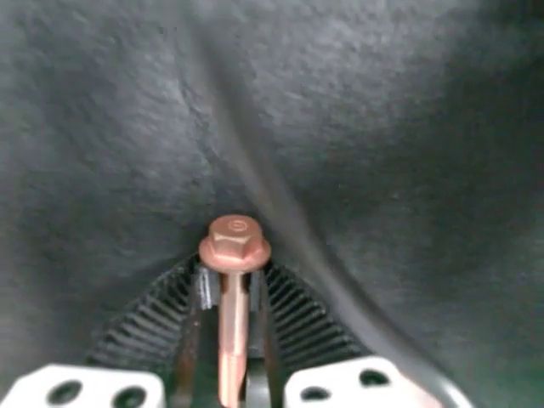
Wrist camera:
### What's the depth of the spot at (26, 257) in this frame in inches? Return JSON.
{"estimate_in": 4.7}

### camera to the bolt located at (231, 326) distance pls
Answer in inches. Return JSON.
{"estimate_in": 4.9}

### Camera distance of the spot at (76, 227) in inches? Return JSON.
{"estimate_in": 4.5}

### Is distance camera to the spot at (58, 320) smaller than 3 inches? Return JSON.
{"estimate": false}

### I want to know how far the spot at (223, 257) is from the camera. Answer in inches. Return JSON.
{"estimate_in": 4.4}

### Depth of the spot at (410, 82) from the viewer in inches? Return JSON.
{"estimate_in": 3.9}

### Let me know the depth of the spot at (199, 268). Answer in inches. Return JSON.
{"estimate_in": 4.4}

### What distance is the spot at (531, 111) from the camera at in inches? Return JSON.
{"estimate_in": 4.2}

